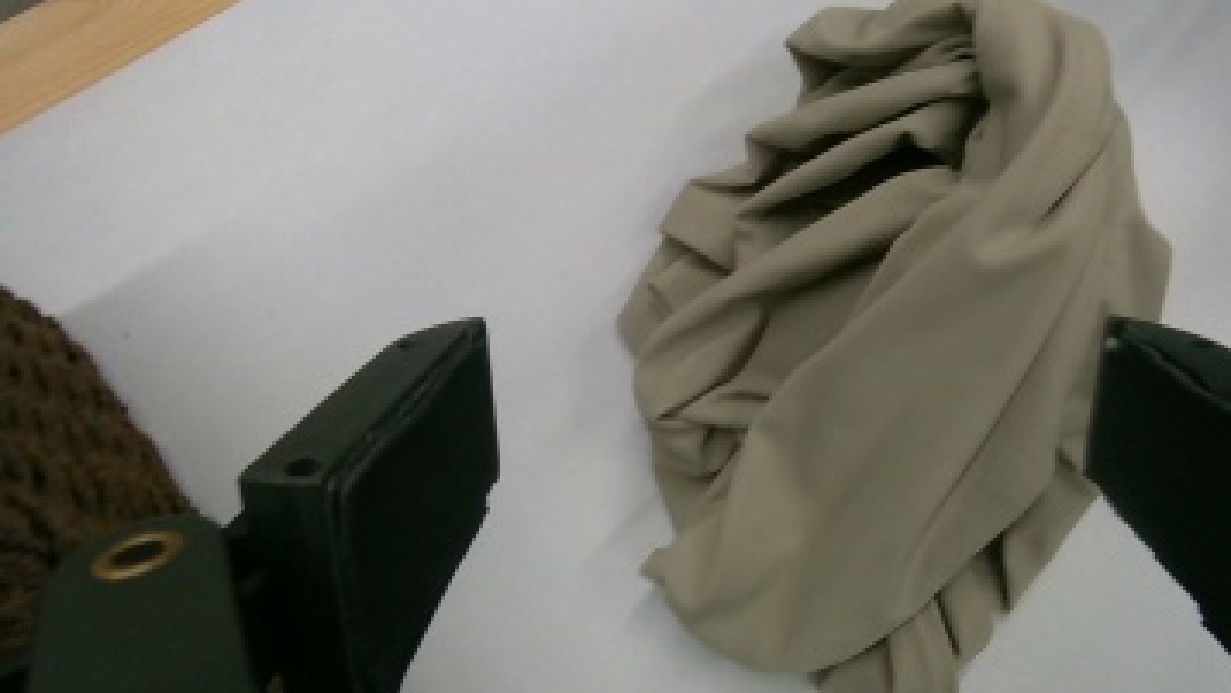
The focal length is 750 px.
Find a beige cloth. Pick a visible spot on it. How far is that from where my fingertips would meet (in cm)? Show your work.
Where the fingertips would meet: pixel (774, 363), depth ≈ 11.4 cm
Beige cloth: pixel (891, 274), depth ≈ 19.5 cm
Ahead = object depth − fingertip depth = 19.5 − 11.4 = 8.1 cm
Right of the fingertips ≈ 3.7 cm
Down from the fingertips ≈ -1.8 cm
Total distance = √(ahead² + right² + down²) = √(8.1² + 3.7² + (-1.8)²) = 9.1 cm
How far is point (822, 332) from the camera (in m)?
0.231
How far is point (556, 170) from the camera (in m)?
0.322
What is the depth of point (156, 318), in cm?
28.6
